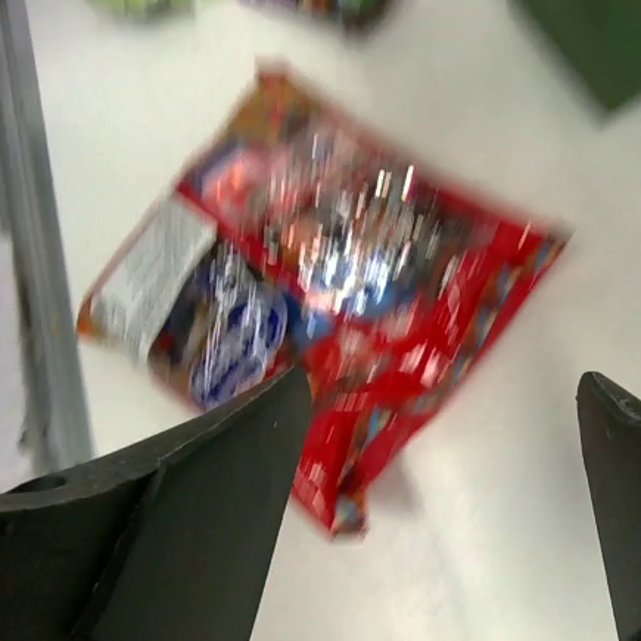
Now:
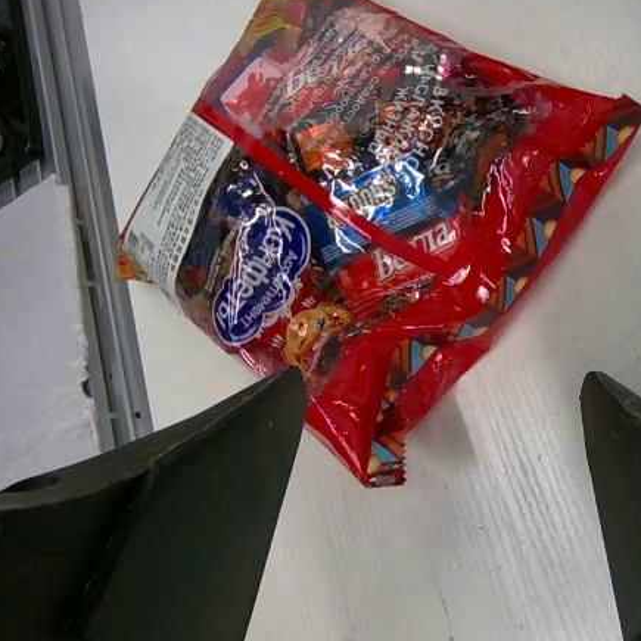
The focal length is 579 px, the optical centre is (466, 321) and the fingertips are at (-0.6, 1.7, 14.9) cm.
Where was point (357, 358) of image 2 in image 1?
[326, 422]
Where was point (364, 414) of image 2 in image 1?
[331, 471]
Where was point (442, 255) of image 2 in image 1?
[400, 340]
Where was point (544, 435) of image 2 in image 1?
[476, 495]
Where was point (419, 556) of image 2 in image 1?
[365, 600]
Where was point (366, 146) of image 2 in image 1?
[339, 246]
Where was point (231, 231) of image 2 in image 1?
[209, 309]
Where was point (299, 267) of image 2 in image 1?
[273, 345]
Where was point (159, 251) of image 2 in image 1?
[132, 321]
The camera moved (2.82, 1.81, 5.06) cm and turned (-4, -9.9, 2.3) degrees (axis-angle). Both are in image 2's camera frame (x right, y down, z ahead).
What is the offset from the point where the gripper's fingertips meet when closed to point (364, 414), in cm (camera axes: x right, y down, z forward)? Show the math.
Same point in image 1: (331, 471)
Lens distortion: small
Corrected for the turn = (331, 471) rotated by (4, 9.9, -2.3) degrees = (440, 429)
Parallax in x = 440 - 364 = 76 px
Pixels from centre = 440 - 466 = -26 px
Depth = (focal length * move right - pixels from centre * move ahead) / parallax = (579 * 2.82 - (-26) * 5.06) / 76 = (1632.78 - (-131.56)) / 76 = 1764.34 / 76 = 23.2 cm
Right of the camera = (x - centre x) * depth / focal length = (364 - 466) * 23.2 / 579 = -4.1 cm
Down from the camera = (y - centre y) * depth / focal length = (414 - 321) * 23.2 / 579 = 3.7 cm
Offset = (right, down, depth) - fingertips = (-4.1, 3.7, 23.2) - (-0.6, 1.7, 14.9) = (-3.5, 2.0, 8.3) cm
Would the fingertips close on that exact spot? no
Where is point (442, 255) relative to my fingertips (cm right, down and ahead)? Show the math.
Same point in image 1: (400, 340)
Lens distortion: small
Corrected for the turn = (400, 340) rotated by (4, 9.9, -2.3) degrees = (500, 300)
Parallax in x = 500 - 442 = 58 px
Pixels from centre = 500 - 466 = 34 px
Depth = (focal length * move right - pixels from centre * move ahead) / parallax = (579 * 2.82 - 34 * 5.06) / 58 = (1632.78 - 172.04) / 58 = 1460.74 / 58 = 25.2 cm
Right of the camera = (x - centre x) * depth / focal length = (442 - 466) * 25.2 / 579 = -1.0 cm
Down from the camera = (y - centre y) * depth / focal length = (255 - 321) * 25.2 / 579 = -2.9 cm
Offset = (right, down, depth) - fingertips = (-1.0, -2.9, 25.2) - (-0.6, 1.7, 14.9) = (-0.4, -4.6, 10.3) cm
Would the fingertips close on that exact spot? no
